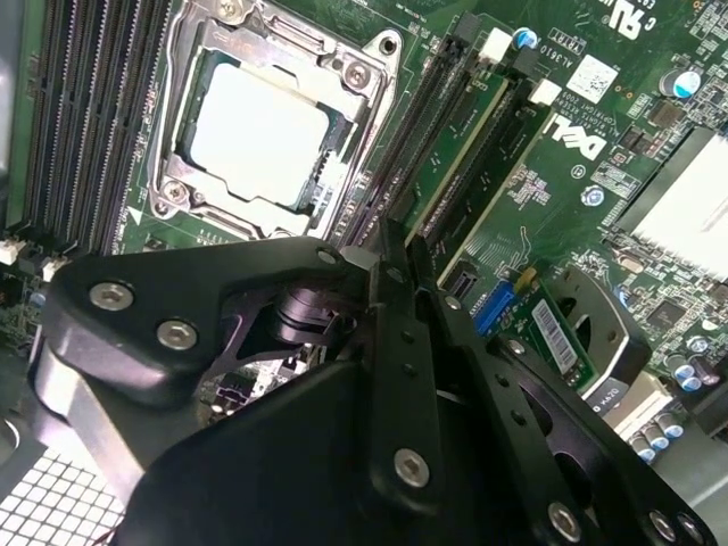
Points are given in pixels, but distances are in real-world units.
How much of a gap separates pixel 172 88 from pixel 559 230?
0.506 ft

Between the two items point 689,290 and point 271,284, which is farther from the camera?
point 689,290

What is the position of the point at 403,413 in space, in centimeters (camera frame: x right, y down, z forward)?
(0.7, 2.3, 7.2)

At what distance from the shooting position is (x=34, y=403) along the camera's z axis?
7.5 cm

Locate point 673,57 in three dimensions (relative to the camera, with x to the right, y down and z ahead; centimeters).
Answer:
(10.2, -7.0, 14.6)

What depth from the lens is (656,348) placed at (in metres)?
0.20

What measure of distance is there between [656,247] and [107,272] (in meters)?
0.18

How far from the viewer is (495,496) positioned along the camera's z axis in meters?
0.07

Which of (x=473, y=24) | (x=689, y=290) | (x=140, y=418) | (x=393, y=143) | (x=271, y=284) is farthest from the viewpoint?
(x=689, y=290)

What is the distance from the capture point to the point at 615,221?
173mm

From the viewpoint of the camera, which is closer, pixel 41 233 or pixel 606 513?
pixel 606 513

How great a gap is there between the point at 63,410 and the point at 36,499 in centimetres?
16.0

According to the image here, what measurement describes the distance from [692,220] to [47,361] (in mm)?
195

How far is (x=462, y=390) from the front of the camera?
95mm

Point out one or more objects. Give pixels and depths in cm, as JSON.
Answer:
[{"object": "socket", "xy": [266, 132], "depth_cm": 16.0}]

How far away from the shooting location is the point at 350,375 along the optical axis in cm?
8.4

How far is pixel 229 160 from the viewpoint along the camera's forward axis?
0.17 m

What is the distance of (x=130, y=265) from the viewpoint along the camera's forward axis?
0.08 m
